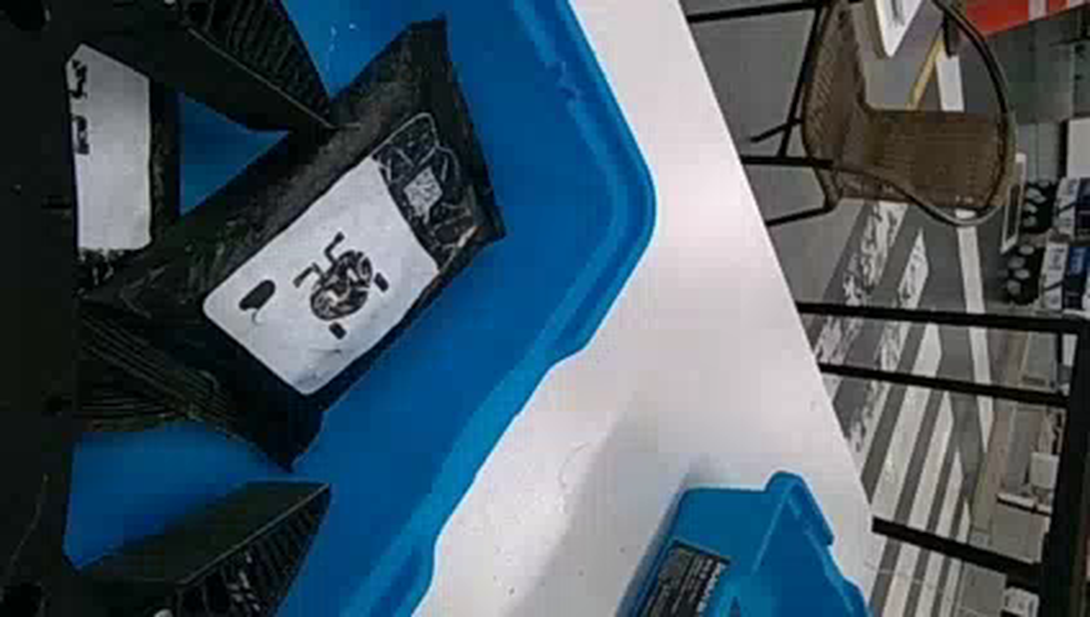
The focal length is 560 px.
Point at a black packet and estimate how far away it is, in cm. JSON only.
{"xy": [281, 286], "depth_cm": 15.9}
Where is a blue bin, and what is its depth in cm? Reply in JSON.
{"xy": [417, 422], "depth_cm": 19.1}
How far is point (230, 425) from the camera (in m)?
0.17
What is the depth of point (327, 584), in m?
0.16
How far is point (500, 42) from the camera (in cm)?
19.4
